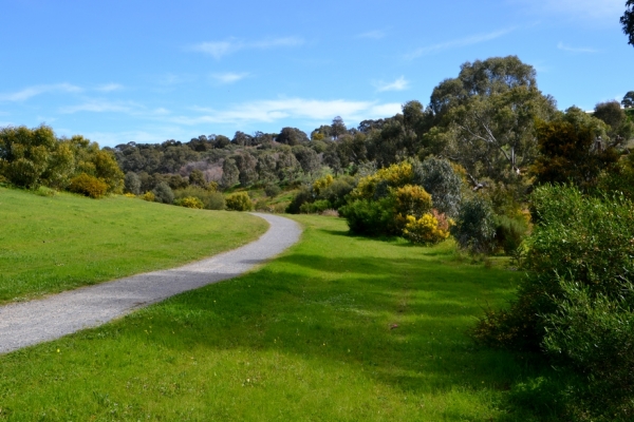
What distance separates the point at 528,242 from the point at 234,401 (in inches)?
182

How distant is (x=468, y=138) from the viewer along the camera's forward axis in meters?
42.6

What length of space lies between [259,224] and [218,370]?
25.6 metres

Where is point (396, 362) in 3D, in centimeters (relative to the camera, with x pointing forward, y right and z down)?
(721, 117, 222)

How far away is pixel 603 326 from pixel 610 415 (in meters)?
1.01

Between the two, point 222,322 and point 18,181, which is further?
point 18,181

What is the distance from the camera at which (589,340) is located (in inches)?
175

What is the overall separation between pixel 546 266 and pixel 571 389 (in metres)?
1.86

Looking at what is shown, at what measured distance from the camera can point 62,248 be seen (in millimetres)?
17438

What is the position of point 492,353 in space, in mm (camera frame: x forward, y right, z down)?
(7453, 2663, 2167)

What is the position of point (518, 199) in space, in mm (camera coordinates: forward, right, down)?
(27297, 11160, -615)

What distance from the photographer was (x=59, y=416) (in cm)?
507

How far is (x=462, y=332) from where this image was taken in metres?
8.75

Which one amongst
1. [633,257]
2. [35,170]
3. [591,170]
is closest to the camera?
[633,257]

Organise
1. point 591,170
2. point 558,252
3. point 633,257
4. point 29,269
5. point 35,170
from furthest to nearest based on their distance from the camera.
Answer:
point 35,170 → point 591,170 → point 29,269 → point 558,252 → point 633,257

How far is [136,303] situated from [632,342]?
28.2 feet

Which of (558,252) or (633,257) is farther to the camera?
(558,252)

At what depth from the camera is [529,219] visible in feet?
70.5

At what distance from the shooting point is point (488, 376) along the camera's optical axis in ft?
22.2

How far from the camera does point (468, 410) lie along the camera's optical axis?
18.5ft

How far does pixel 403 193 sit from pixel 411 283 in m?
14.1

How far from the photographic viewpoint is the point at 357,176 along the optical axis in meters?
47.8

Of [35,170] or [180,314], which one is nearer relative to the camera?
[180,314]
